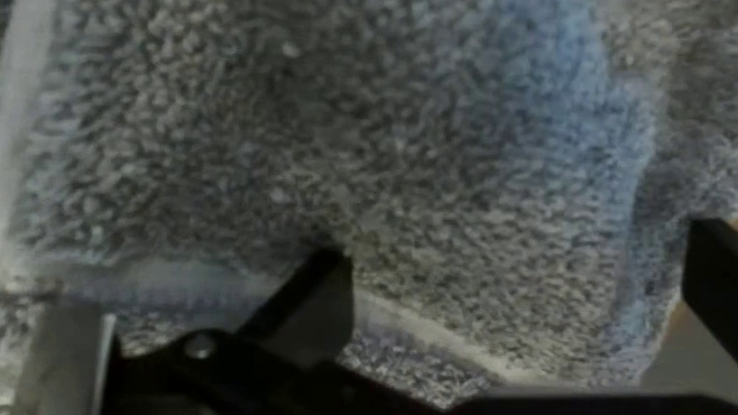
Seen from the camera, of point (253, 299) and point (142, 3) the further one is point (253, 299).
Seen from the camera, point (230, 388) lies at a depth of 106 millimetres.
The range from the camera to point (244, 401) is 104 millimetres.
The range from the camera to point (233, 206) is 140 millimetres.
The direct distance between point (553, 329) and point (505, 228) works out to 34 millimetres.
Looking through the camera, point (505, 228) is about 147 millimetres away.
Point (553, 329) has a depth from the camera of 164 millimetres.
